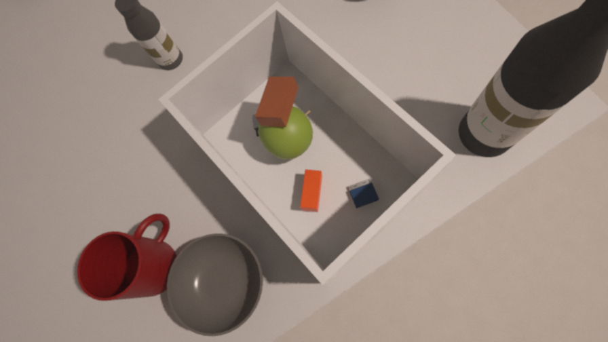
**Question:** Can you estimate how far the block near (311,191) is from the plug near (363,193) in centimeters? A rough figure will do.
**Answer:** approximately 7cm

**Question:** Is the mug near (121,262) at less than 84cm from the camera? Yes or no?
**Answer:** yes

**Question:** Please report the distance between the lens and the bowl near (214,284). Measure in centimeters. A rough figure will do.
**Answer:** approximately 50cm

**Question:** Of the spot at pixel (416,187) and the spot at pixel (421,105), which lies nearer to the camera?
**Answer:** the spot at pixel (416,187)

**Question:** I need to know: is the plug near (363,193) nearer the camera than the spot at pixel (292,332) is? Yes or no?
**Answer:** yes

